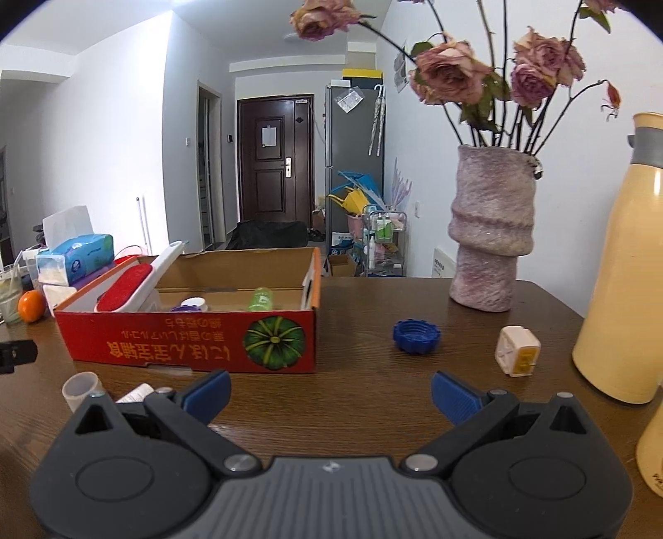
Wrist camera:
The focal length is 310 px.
Query: Any idea how wide the blue cap at pixel [413, 336] is (cm)?
Result: 5.4
Query: From the camera, how far is the blue cap at pixel [413, 336] (cm)?
Result: 34.6
Query: Camera-to-mottled vase at pixel [491, 225] range (cm)?
Result: 37.4
Query: Please give distance of the mottled vase at pixel [491, 225] from the blue cap at pixel [413, 336]. (Unit: cm)
Result: 19.2
